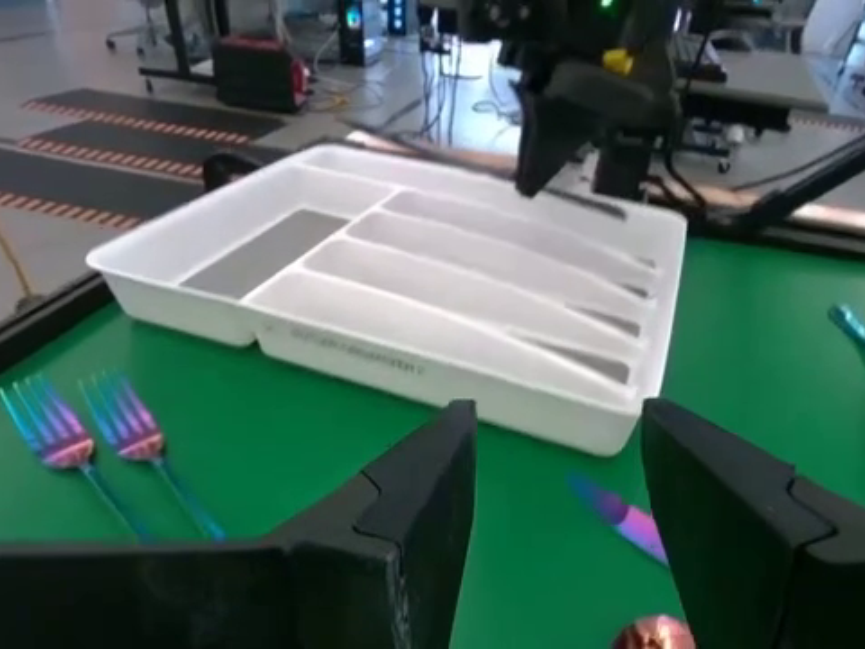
How far must the arm move sideways so the gripper is aligned with the tray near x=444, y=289?
Answer:
Around 0.064 metres left.
How much more forward travel do the fingers need to be level with the tray?
Answer:
0.343 metres more.
